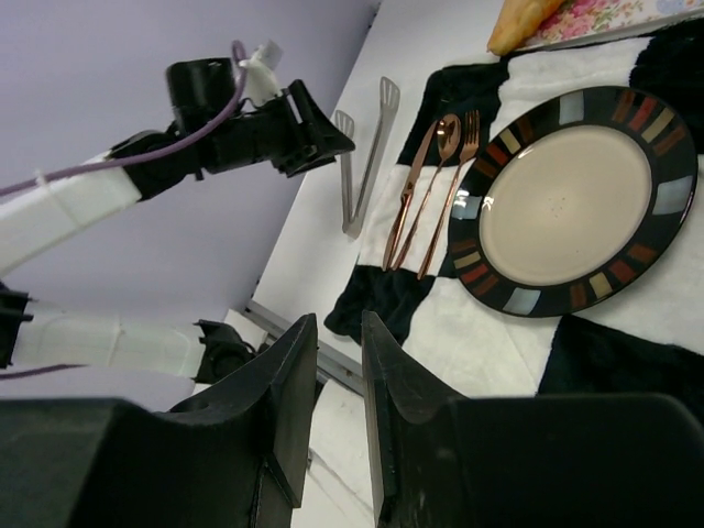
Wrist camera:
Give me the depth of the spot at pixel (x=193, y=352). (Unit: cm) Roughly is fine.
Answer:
Somewhere near 53 centimeters.
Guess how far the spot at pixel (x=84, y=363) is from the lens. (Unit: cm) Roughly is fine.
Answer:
I'd estimate 48 centimeters.
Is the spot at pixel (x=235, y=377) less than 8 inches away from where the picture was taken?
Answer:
yes
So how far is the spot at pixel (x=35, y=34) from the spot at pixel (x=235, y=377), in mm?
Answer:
Roughly 807 millimeters.
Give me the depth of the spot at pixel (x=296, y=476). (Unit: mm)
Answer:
Roughly 112 millimeters.
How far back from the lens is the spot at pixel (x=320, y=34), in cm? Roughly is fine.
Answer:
I'd estimate 90 centimeters.
